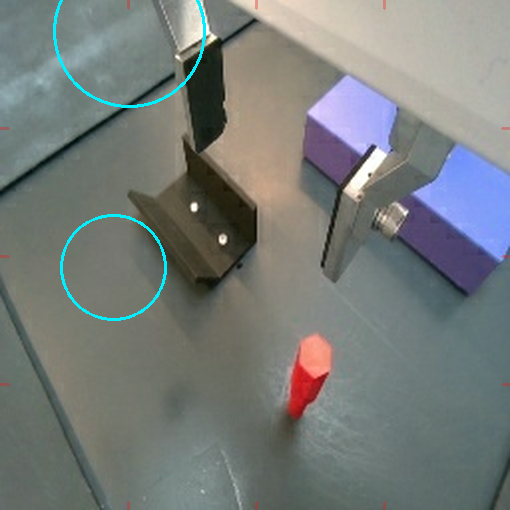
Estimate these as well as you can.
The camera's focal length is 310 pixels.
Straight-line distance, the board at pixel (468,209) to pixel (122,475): 375 millimetres.
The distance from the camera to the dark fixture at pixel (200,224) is 365 millimetres.
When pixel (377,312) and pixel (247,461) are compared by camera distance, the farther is pixel (377,312).
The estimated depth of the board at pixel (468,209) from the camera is 310 millimetres.
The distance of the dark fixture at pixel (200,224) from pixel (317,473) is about 227 millimetres.
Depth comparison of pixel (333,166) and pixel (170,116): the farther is pixel (170,116).
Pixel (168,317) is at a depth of 322 millimetres.
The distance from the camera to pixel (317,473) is 261 millimetres.
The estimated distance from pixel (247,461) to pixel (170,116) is 363 millimetres.
